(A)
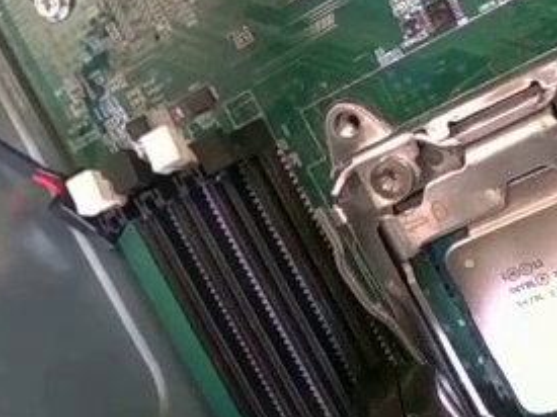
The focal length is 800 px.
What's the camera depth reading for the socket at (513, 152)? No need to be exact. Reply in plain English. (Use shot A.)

The distance between the lens and the socket at (513, 152) is 14 cm.

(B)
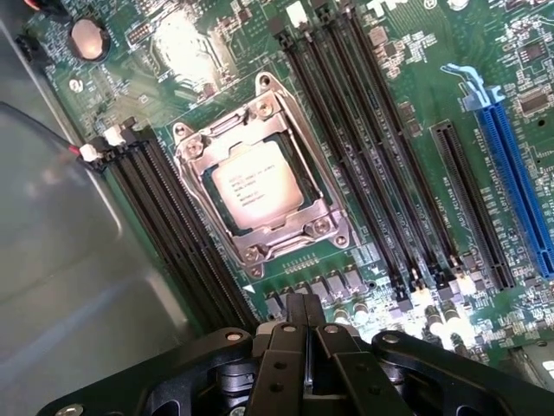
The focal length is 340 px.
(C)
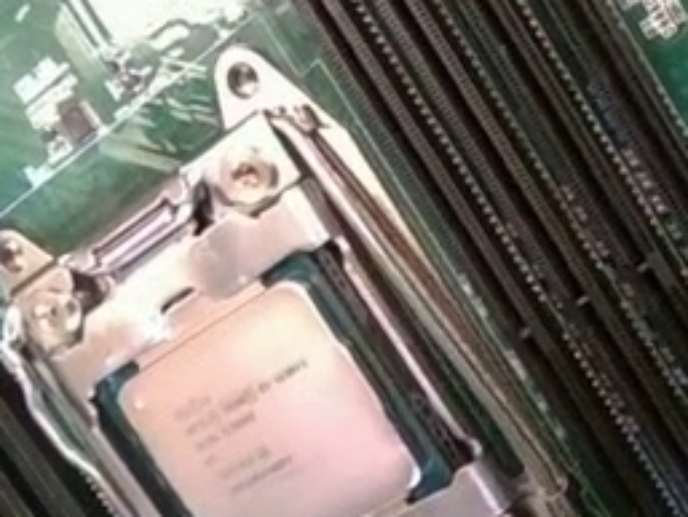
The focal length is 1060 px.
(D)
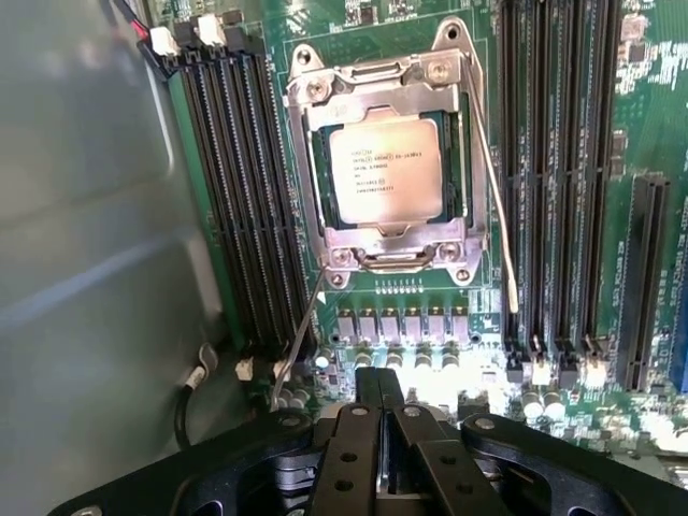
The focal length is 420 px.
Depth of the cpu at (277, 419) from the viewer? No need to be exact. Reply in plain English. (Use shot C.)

The z-distance from the camera to the cpu at (277, 419) is 17 cm.

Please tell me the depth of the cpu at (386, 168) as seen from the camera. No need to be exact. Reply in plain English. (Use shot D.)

The cpu at (386, 168) sits 17 cm from the camera.

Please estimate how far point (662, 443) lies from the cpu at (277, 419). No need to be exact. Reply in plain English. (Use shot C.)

The Euclidean distance from point (662, 443) to the cpu at (277, 419) measures 6 cm.

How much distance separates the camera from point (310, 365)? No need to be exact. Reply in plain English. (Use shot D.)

The camera is separated from point (310, 365) by 22 cm.

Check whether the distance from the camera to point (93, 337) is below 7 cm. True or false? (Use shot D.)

false

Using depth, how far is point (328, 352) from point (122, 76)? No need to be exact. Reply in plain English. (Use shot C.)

In the real scene, point (328, 352) and point (122, 76) are separated by 6 cm, point to point.

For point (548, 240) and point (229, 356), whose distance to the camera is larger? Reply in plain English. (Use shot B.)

In terms of distance to the camera, between point (548, 240) and point (229, 356) the larger belongs to point (548, 240).

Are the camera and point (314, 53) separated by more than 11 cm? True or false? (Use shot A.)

true

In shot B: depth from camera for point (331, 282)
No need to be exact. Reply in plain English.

The distance from the camera to point (331, 282) is 20 cm.

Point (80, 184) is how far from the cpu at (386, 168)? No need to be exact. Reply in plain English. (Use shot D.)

The 3D distance between the cpu at (386, 168) and point (80, 184) comes to 11 cm.

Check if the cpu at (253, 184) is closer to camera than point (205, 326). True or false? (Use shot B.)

true

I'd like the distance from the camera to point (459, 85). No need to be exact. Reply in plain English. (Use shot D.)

The depth of point (459, 85) is 15 cm.

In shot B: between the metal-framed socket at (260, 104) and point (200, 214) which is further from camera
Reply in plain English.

Given the metal-framed socket at (260, 104) and point (200, 214), the farther one from the lens is point (200, 214).

